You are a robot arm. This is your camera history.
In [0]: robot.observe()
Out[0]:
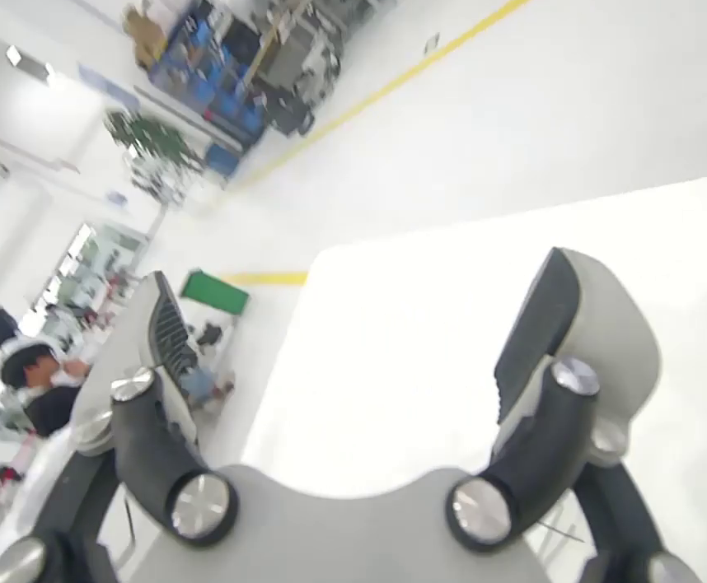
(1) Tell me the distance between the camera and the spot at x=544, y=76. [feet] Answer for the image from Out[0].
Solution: Maybe 4.7 feet.
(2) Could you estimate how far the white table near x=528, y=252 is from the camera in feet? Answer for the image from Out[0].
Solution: 1.4 feet from the camera.
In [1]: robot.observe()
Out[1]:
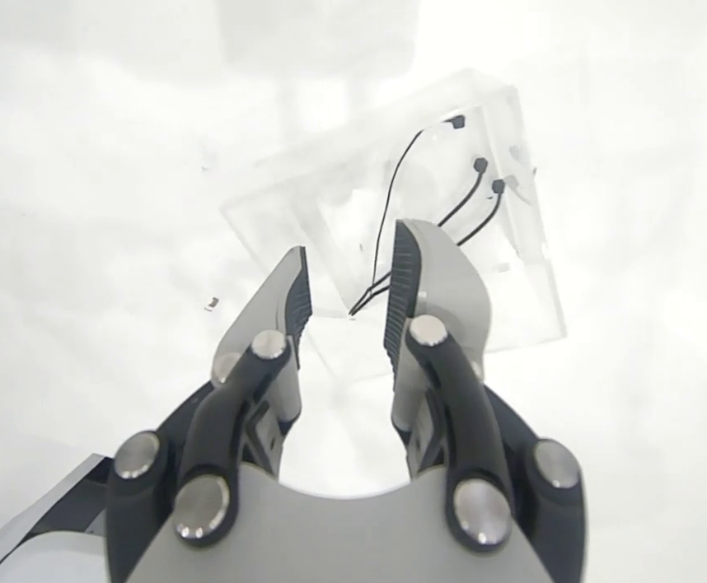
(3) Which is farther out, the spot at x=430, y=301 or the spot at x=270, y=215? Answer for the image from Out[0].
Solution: The more distant is the spot at x=270, y=215.
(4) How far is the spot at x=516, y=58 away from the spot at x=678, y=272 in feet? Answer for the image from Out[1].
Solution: Just about 0.4 feet.
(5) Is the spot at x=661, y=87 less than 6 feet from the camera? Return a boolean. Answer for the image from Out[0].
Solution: true
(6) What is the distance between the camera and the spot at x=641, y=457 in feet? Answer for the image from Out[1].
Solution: Maybe 0.8 feet.
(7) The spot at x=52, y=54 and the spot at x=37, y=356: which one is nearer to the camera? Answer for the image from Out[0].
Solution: The spot at x=37, y=356, by the look of it.
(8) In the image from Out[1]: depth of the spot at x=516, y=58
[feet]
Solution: It's about 0.4 feet away.
